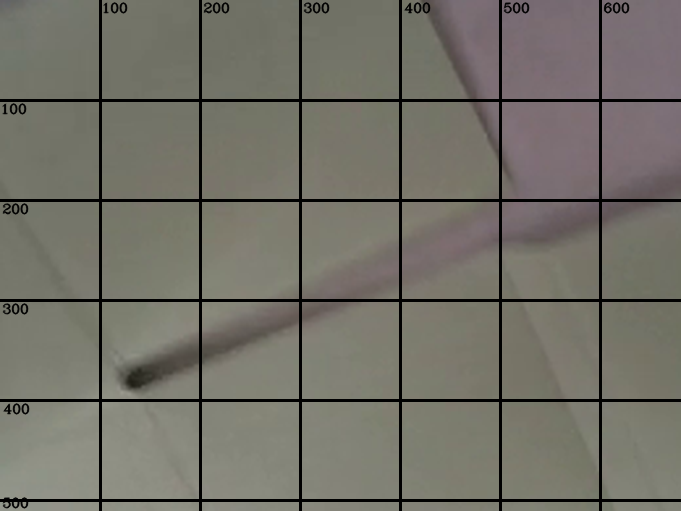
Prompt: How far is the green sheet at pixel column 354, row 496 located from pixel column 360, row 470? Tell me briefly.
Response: 0.3 centimetres

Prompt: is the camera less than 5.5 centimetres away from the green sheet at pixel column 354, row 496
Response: no

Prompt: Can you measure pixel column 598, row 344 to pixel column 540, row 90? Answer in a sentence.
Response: It comes to 2.4 centimetres.

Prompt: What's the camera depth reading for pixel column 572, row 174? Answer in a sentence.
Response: I'd say 9.1 centimetres.

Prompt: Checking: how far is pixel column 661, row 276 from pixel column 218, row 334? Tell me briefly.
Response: 4.4 centimetres or so.

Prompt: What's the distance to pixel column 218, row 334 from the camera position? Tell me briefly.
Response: 10.5 centimetres or so.

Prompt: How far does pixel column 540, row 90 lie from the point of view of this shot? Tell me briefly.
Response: About 9.0 centimetres.

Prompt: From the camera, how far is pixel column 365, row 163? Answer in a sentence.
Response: It's roughly 9.6 centimetres from the lens.

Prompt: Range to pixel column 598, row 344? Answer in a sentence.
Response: I'd estimate 9.4 centimetres.

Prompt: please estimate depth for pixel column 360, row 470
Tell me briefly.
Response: 10.5 centimetres from the camera.

